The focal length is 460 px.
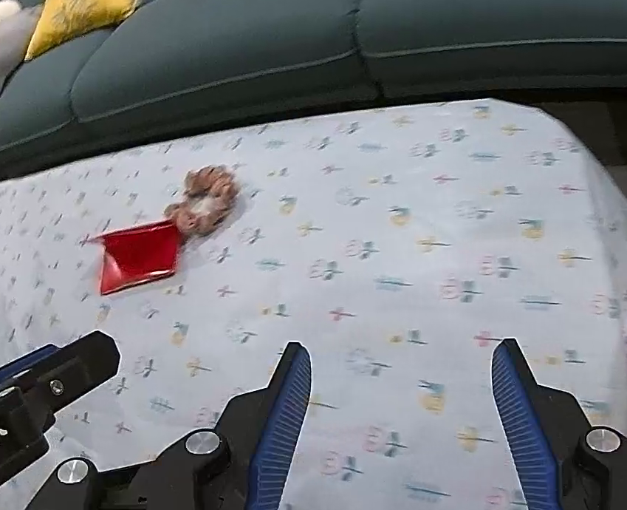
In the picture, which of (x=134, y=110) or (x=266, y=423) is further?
(x=134, y=110)

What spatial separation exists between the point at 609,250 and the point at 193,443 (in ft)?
0.96

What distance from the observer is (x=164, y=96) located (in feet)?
2.82

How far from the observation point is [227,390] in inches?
11.82

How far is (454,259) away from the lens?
0.977ft

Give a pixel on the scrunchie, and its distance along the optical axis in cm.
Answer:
[205,194], 42.2 cm

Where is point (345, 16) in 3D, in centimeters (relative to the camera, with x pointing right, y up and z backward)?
(4.2, 40.6, -70.8)

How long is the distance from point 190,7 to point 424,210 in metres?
0.83

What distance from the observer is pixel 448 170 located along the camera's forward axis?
0.34 meters

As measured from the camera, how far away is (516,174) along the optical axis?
31.9 centimetres

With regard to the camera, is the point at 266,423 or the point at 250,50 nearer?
the point at 266,423

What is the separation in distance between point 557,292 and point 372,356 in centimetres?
12.5

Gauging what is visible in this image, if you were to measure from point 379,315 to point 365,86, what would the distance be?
23.84 inches

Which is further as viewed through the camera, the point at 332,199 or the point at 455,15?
the point at 455,15

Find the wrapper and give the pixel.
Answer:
(136,256)

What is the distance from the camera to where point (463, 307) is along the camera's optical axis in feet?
0.91

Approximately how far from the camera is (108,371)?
6.50 inches

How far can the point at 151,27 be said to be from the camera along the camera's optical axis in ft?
2.97

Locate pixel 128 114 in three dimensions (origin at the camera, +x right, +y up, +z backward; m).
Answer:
(-0.417, 0.296, -0.915)
